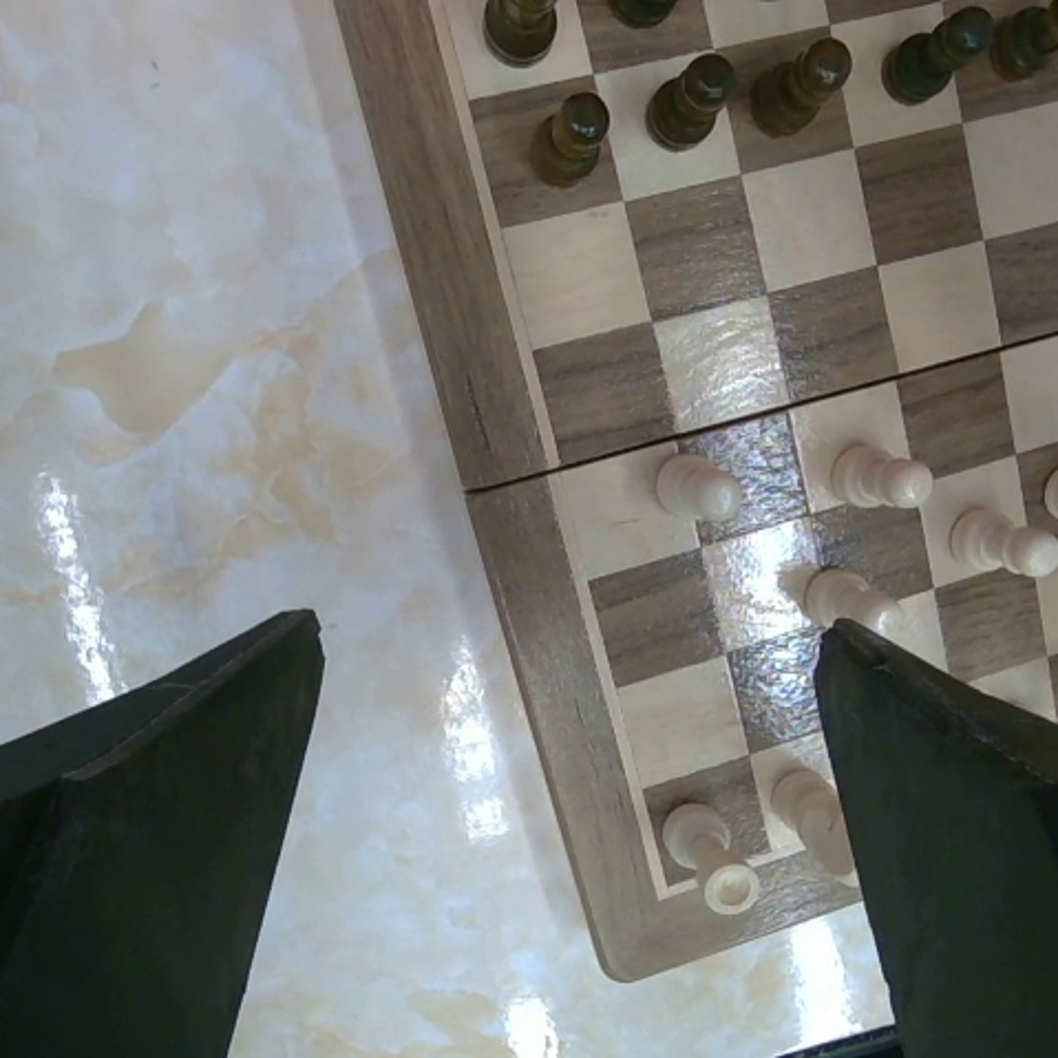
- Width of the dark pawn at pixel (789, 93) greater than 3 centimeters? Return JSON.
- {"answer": false}
